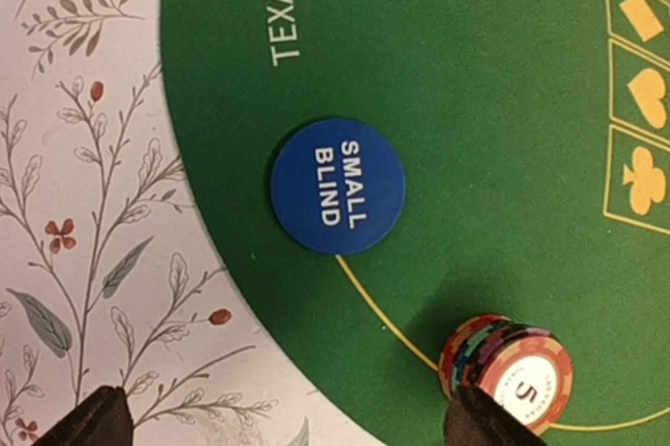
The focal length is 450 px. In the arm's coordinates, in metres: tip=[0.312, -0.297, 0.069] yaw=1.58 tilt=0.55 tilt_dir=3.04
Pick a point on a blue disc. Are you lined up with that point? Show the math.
Blue disc: pixel (337, 177)
Where the gripper would land: (279, 346)
Gap right in the picture: about 0.021 m
Gap up in the picture: about 0.061 m
Picture right, in the arm's axes = (cos(yaw), sin(yaw)) = (cos(1.58), sin(1.58)) = (-0.009, 1.000)
Picture up, in the arm's axes = (-sin(yaw), cos(yaw)) = (-1.000, -0.009)
Move = gap right * picture right + gap up * picture up = 0.021 * (-0.009, 1.000) + 0.061 * (-1.000, -0.009) = (-0.061, 0.020) m
Goal = tip + move = (0.312, -0.297) + (-0.061, 0.020) = (0.251, -0.277) m
Length of the move = sqrt((-0.061)^2 + 0.020^2) = 0.064 m
Lined up (within 0.02 m)? 0.064 >= 0.02, so no
